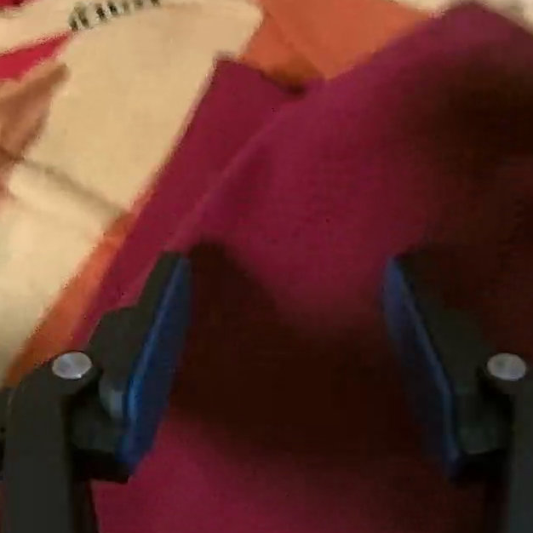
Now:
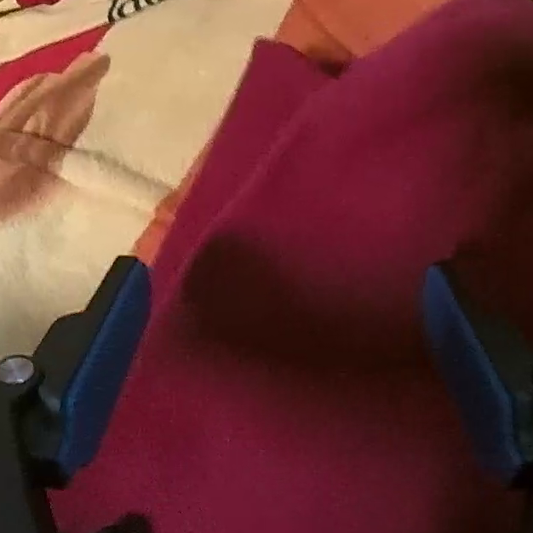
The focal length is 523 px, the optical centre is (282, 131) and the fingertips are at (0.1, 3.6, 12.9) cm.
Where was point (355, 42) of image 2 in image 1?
[324, 64]
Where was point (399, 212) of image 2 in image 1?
[363, 240]
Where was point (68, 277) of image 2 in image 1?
[10, 296]
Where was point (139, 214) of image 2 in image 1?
[86, 234]
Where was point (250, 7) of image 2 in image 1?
[217, 22]
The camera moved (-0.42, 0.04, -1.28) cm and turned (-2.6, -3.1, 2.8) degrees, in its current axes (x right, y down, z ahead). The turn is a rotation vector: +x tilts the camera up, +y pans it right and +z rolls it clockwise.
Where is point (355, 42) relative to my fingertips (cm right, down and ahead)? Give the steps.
Match in image 1: (324, 64)
Lens distortion: small
Corrected for the turn = (324, 64) rotated by (2.6, 3.1, -2.8) degrees = (349, 37)
Parallax in x = 349 - 355 = -6 px, too small to triangulate
Depth ≈ 21.4 cm
Right of the camera = (x - centre x) · depth / focal length = (355 - 282) · 21.4 / 523 = 3.0 cm
Down from the camera = (y - centre y) · depth / focal length = (42 - 131) · 21.4 / 523 = -3.6 cm
From the fingertips = (right, down, depth) - fingertips = (3.0, -3.6, 21.4) - (0.1, 3.6, 12.9) = (2.9, -7.2, 8.5) cm
If I closed now, would that point be between the fingertips? no
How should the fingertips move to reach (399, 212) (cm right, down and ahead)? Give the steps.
Match in image 1: (363, 240)
Lens distortion: small
Corrected for the turn = (363, 240) rotated by (2.6, 3.1, -2.8) degrees = (396, 212)
Parallax in x = 396 - 399 = -3 px, too small to triangulate
Depth ≈ 13.4 cm
Right of the camera = (x - centre x) · depth / focal length = (399 - 282) · 13.4 / 523 = 3.0 cm
Down from the camera = (y - centre y) · depth / focal length = (212 - 131) · 13.4 / 523 = 2.1 cm
From the fingertips = (right, down, depth) - fingertips = (3.0, 2.1, 13.4) - (0.1, 3.6, 12.9) = (2.9, -1.5, 0.5) cm
If I closed now, would that point be between the fingertips? maybe
